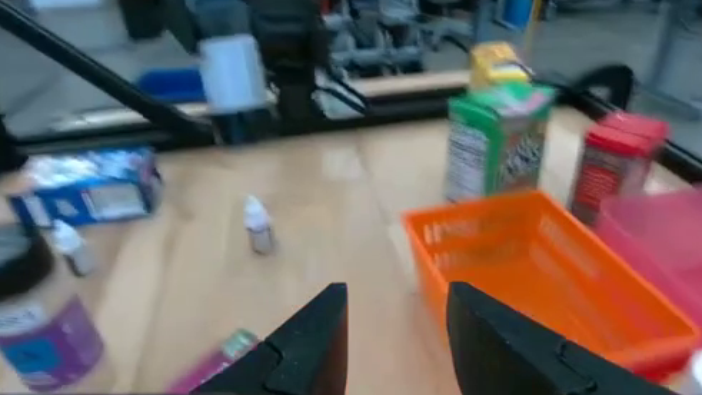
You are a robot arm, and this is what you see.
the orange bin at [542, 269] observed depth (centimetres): 34.4
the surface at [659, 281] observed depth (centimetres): 25.1
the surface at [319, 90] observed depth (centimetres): 59.9
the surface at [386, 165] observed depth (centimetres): 51.5
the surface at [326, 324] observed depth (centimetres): 8.0
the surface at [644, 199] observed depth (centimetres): 30.9
